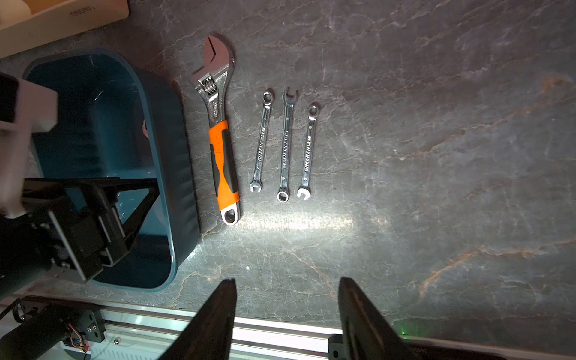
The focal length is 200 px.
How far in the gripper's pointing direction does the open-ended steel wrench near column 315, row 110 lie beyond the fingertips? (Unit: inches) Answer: 6.4 in
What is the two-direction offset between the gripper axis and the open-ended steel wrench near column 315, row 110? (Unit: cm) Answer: right 3.1 cm, up 5.0 cm
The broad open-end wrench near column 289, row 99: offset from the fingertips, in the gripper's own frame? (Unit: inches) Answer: right 0.1 in, up 2.4 in, forward 6.6 in
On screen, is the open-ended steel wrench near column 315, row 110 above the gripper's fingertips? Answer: yes
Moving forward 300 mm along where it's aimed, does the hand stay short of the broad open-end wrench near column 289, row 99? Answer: no
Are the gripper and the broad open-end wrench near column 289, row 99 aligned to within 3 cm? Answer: no
